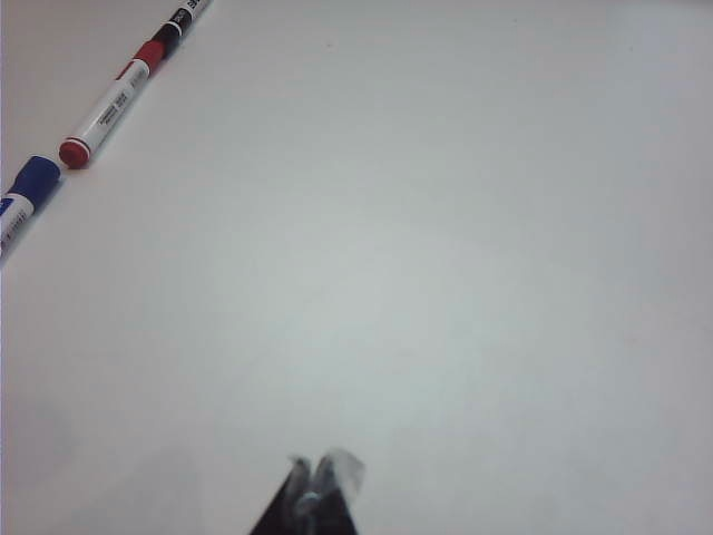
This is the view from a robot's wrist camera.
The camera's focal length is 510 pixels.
Q1. What's the range from the camera to the surface at <16, 36>?
A: 0.43 m B: 0.68 m C: 1.65 m D: 1.06 m
A1. A

Q2. As seen in the photo, which lies farther from the camera: the surface at <312, 236> or the surface at <194, 113>?
A: the surface at <312, 236> B: the surface at <194, 113>
A2. B

Q3. what is distance of the surface at <308, 183> to the camera
A: 0.52 m B: 0.28 m
A3. B

Q4. Estimate the distance from the camera to the surface at <492, 242>.
A: 0.13 m B: 0.07 m C: 0.46 m D: 0.25 m
A4. D

Q5. Please report the distance between the lens and the surface at <94, 204>.
A: 0.27 m B: 0.88 m C: 0.49 m D: 0.15 m
A5. A

Q6. distance between the surface at <194, 113> and the surface at <492, 242>?
A: 0.06 m B: 0.14 m C: 0.10 m D: 0.22 m
A6. D

Q7. I'd like the distance from the camera to the surface at <416, 241>.
A: 0.25 m B: 0.16 m C: 0.39 m
A7. A

